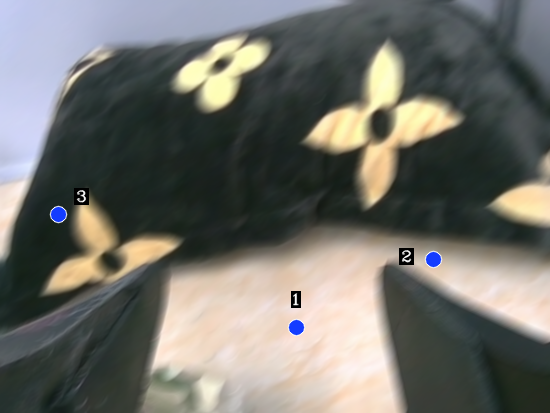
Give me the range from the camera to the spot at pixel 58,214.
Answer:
The camera is 19.7 in from the spot at pixel 58,214.
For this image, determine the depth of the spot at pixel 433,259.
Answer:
Looks like 20.2 in.
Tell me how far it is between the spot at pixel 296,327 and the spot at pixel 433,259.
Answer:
Somewhere around 6.9 in.
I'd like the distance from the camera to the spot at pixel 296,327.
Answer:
That's 19.2 in.
